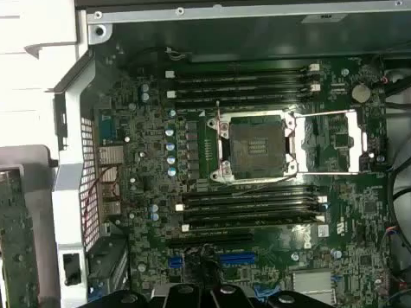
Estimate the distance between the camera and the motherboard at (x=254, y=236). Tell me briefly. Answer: The camera is 0.367 m from the motherboard at (x=254, y=236).
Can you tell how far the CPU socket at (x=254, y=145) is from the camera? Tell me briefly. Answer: The depth is 0.363 m.
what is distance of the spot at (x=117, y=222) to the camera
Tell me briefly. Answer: Somewhere near 0.343 m.
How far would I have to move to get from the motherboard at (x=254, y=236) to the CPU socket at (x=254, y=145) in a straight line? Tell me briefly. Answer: I'd say 0.098 m.
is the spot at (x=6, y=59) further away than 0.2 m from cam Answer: Yes
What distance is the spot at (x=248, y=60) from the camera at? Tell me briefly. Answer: 0.358 m or so.
